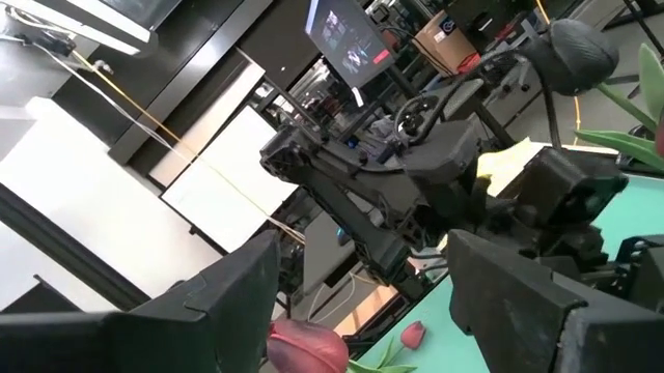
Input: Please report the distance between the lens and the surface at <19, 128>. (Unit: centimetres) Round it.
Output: 297
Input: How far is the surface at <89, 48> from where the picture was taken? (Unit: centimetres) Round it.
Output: 303
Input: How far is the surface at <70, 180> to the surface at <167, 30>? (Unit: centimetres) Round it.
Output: 168
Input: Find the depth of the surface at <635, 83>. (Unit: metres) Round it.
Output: 1.98
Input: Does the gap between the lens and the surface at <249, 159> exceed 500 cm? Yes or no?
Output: No
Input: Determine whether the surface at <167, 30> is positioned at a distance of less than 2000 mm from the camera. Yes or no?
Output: No
